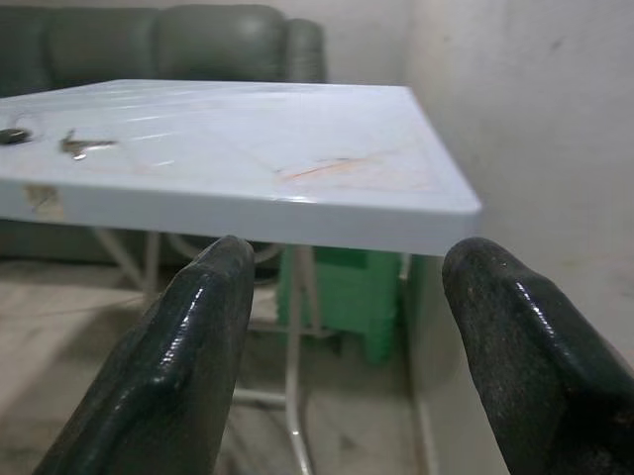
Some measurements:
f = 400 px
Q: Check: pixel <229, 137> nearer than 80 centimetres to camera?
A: Yes
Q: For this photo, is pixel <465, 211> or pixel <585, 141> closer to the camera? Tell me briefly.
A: That's pixel <465, 211>.
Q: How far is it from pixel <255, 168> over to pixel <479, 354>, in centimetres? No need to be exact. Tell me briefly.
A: Just about 33 centimetres.
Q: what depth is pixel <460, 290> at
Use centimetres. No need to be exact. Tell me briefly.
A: Roughly 9 centimetres.
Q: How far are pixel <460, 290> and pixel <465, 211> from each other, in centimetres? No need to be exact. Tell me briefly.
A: The distance is about 23 centimetres.
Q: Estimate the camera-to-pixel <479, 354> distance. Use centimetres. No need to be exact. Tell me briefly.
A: The depth is 8 centimetres.
